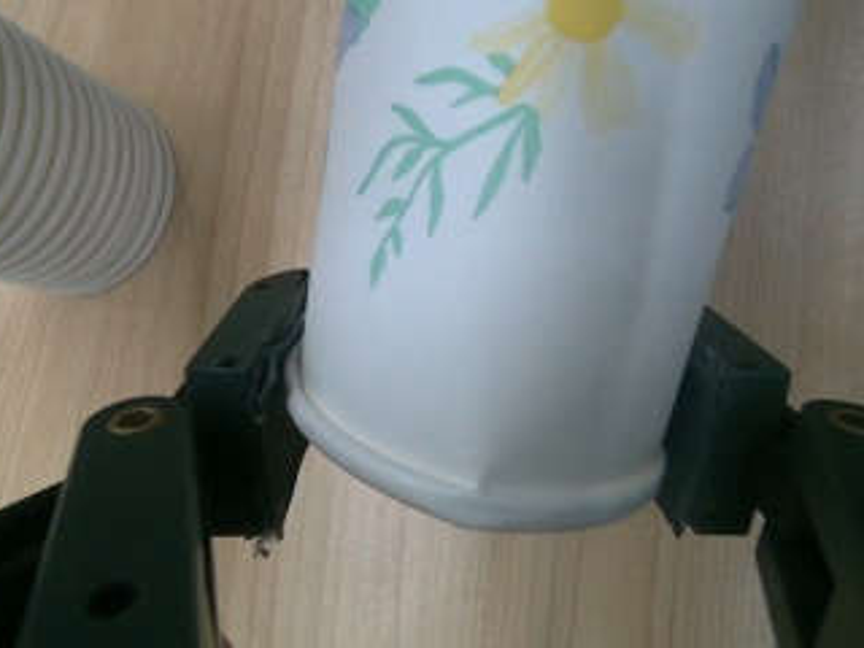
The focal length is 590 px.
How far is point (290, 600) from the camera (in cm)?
17.1
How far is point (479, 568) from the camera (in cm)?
15.8
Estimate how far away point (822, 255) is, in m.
0.144
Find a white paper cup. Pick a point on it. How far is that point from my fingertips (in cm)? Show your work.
Where the fingertips would meet: pixel (476, 334), depth: about 11.2 cm
White paper cup: pixel (544, 130), depth: about 5.7 cm
Forward = object depth - fingertip depth = 5.7 - 11.2 = -5.5 cm
Right of the fingertips: about 0.2 cm
Down from the fingertips: about -2.1 cm
Straight-line distance = sqrt(forward^2 + right^2 + down^2) = sqrt((-5.5)^2 + 0.2^2 + (-2.1)^2) = 5.9 cm
